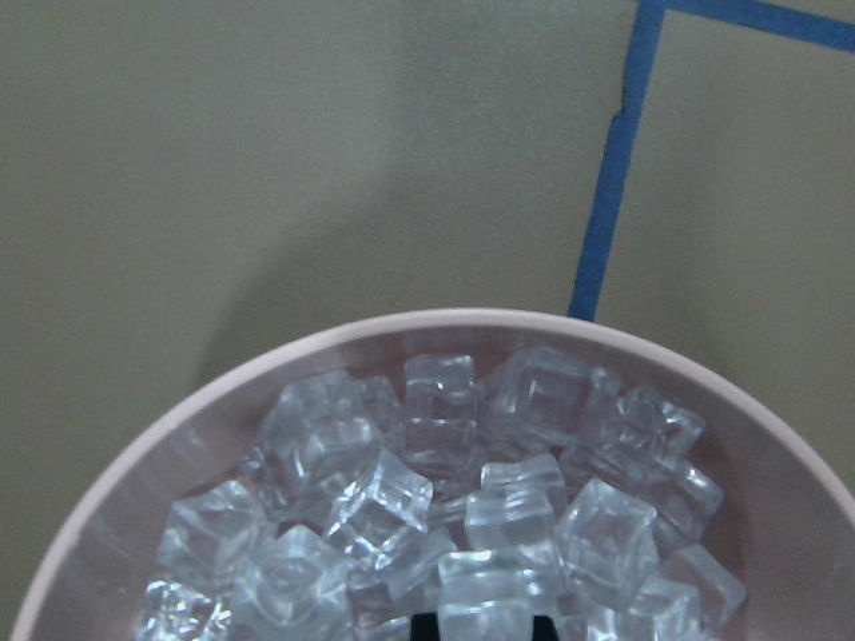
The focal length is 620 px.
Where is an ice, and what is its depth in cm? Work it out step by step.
Position in the image: (378, 514)
Edges: (352, 555), (413, 473)
Span in the image = sqrt((413 - 352)^2 + (555 - 473)^2) = 102 px
Actual span: about 2.9 cm
Distance from the camera = focal length * actual span / span in the image = 620 * 2.9 / 102 = 17.6 cm
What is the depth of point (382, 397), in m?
0.17
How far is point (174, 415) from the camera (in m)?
0.12
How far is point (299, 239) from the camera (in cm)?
22.3
